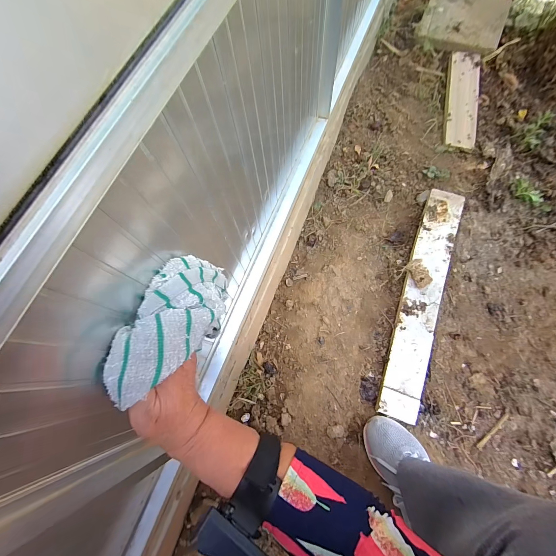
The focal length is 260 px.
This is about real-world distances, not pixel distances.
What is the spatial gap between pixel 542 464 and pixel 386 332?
0.36 metres

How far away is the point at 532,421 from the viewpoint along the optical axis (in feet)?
1.72

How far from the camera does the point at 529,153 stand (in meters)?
0.69

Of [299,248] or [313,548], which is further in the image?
[299,248]

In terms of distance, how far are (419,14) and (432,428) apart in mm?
1266

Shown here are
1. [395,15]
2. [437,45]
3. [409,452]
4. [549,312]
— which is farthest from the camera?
[395,15]

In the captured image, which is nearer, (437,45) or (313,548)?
(313,548)

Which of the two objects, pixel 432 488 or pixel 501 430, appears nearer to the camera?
pixel 432 488

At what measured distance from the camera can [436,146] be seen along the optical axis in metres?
0.72

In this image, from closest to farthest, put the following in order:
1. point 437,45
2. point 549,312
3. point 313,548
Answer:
point 313,548 → point 549,312 → point 437,45

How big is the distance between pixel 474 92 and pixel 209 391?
1066 mm

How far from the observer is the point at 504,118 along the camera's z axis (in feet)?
2.40

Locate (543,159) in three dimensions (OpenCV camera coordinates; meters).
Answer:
(0.677, -0.303, 0.673)

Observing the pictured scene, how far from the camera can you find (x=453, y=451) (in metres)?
0.52

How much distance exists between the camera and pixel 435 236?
615 millimetres

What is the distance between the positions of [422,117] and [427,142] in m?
0.12

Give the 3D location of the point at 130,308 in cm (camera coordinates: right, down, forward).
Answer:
(-13.2, 2.8, 23.5)

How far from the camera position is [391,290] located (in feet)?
2.05

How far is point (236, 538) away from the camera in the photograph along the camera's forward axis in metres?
0.23

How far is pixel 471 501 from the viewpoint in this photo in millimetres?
283

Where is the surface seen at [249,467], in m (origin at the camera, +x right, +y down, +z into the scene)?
(-0.026, 0.175, 0.243)

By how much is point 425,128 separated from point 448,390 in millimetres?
689

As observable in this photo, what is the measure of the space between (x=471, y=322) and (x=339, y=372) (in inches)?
12.78
